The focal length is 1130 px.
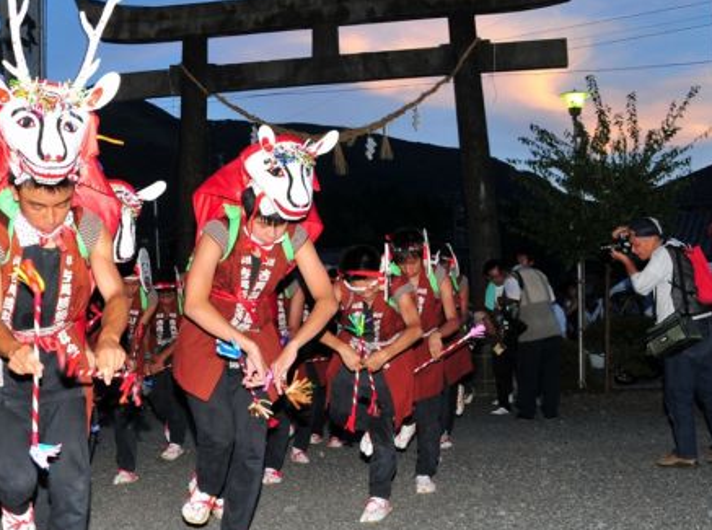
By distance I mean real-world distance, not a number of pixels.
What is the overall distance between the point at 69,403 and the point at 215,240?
1342mm

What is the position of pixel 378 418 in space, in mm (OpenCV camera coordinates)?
(142, 960, 7102)

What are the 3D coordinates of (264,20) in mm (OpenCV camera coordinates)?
(-1444, -3859, 17915)

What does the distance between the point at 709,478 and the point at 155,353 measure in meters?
4.48

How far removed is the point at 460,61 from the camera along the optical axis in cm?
1731

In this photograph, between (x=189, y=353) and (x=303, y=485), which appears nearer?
(x=189, y=353)

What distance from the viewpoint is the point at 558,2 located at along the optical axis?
678 inches

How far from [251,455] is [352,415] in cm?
149

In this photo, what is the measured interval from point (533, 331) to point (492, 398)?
345 centimetres

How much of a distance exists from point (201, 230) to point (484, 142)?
11991mm

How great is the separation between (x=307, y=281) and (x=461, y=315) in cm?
384

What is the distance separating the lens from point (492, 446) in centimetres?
1082

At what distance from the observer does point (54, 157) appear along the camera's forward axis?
4778 millimetres

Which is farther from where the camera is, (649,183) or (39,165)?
(649,183)

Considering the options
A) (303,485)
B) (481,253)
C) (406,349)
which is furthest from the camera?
(481,253)

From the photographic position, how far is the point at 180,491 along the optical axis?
8235 millimetres

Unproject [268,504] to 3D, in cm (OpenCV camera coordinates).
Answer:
(-60, 165, 773)

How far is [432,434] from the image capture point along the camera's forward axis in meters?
8.10

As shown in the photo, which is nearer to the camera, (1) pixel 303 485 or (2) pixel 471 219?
(1) pixel 303 485

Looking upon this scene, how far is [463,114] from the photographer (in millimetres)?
17410

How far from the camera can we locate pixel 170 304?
9.80 metres

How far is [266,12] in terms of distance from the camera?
705 inches

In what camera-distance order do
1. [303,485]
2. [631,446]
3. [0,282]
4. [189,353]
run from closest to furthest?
[0,282]
[189,353]
[303,485]
[631,446]
